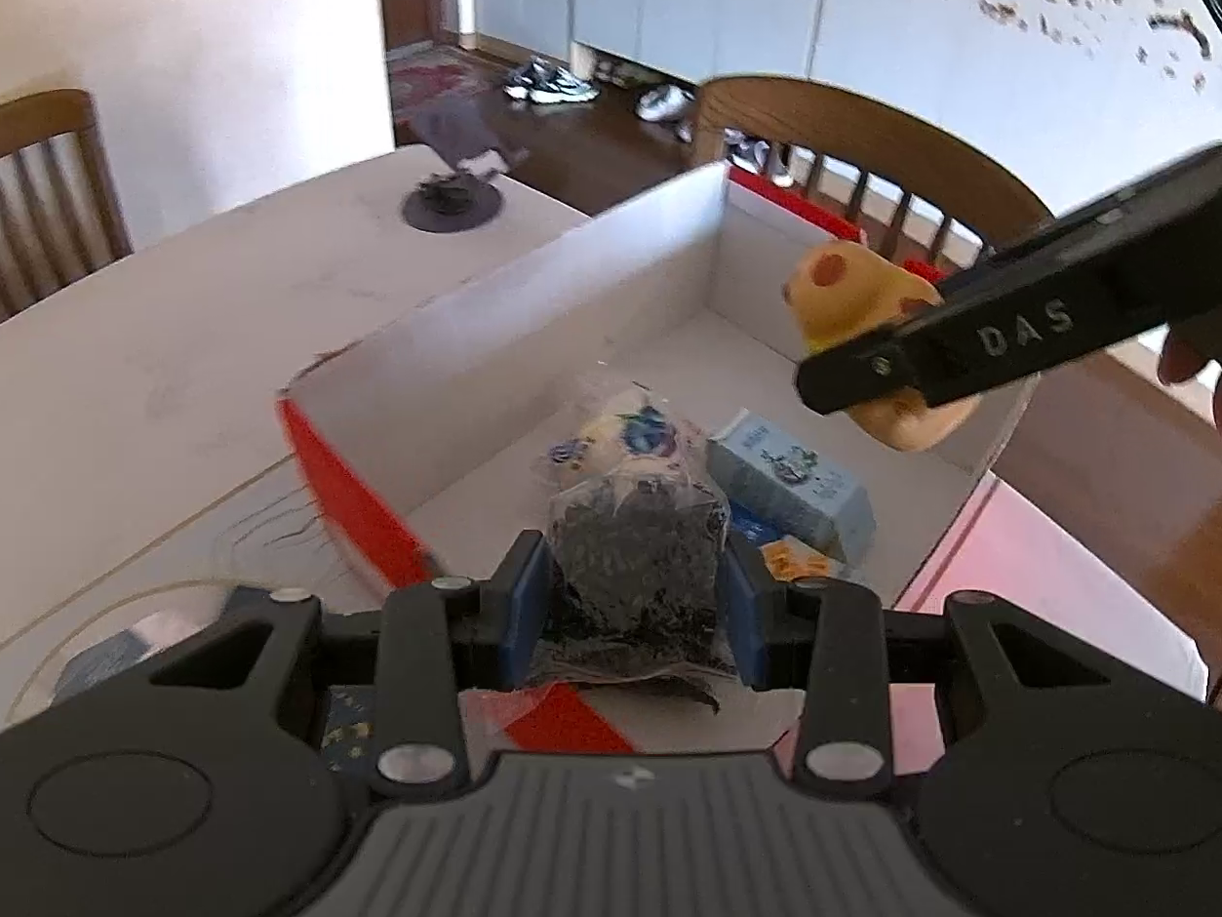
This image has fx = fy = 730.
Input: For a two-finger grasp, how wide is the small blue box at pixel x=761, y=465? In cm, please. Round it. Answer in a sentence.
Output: The true width of the small blue box at pixel x=761, y=465 is 4 cm.
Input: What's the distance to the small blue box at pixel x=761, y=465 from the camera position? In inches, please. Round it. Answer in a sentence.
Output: Measured from the camera, the small blue box at pixel x=761, y=465 is 14 in away.
